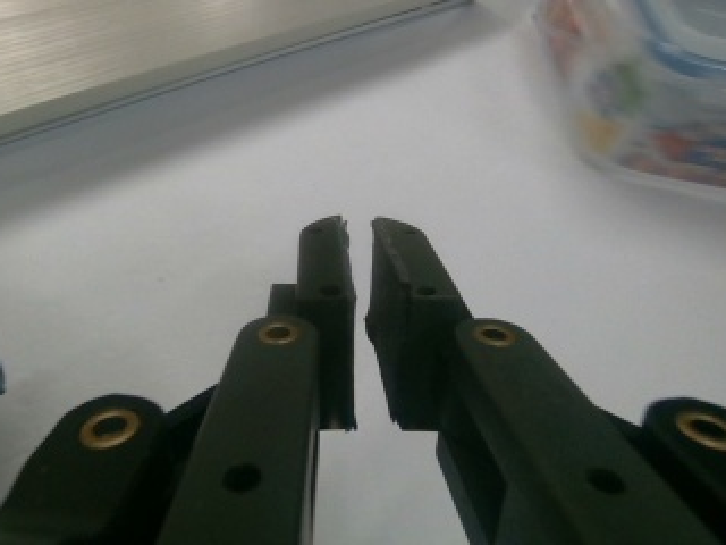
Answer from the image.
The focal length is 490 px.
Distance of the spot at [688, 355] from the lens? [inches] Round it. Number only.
8
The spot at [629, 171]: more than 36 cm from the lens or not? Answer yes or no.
No.
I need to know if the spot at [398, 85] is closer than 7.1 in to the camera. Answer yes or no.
No.
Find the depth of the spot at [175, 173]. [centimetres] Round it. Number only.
20
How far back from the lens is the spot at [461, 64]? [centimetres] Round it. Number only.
31
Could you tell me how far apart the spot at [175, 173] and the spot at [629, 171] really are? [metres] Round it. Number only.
0.23
